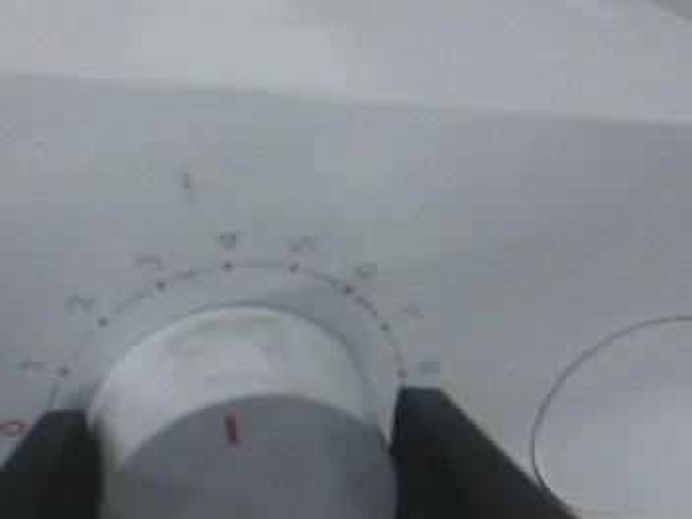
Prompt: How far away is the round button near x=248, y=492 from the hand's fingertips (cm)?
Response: 0.9

